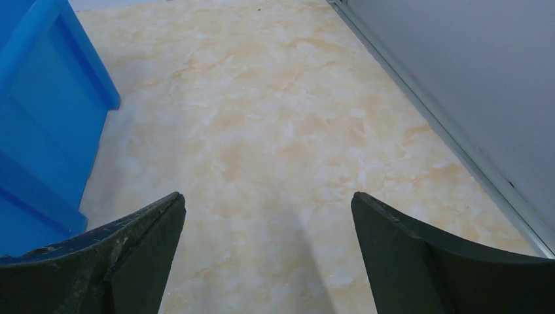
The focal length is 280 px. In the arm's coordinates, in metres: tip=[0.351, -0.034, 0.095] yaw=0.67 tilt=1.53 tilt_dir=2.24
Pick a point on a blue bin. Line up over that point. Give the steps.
Blue bin: at (58, 93)
Going straight down, the gripper lands at: (270, 252)
Error right in the image ~ -0.158 m
Error up in the image ~ 0.091 m
Image right, in the arm's axes = (cos(yaw), sin(yaw)) = (cos(0.67), sin(0.67)) = (0.784, 0.621)
Image up, in the arm's axes = (-sin(yaw), cos(yaw)) = (-0.621, 0.784)
Move = error right * image right + error up * image up = -0.158 * (0.784, 0.621) + 0.091 * (-0.621, 0.784) = (-0.180, -0.027) m
Goal = tip + move = (0.351, -0.034) + (-0.180, -0.027) = (0.171, -0.061) m
Length of the move = sqrt((-0.180)**2 + (-0.027)**2) = 0.182 m
Already lined up (within 0.02 m)? 0.182 >= 0.02, so no
